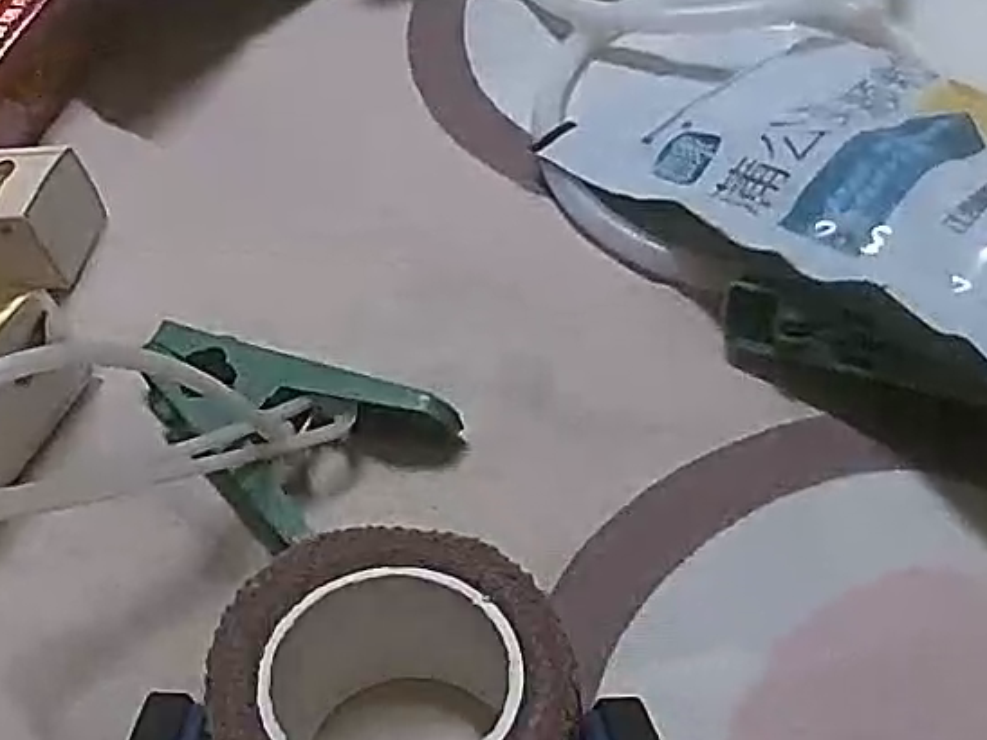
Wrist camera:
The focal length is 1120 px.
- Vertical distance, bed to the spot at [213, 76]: 0mm
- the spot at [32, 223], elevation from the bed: 17mm
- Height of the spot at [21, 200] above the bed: 20mm
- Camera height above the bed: 134mm
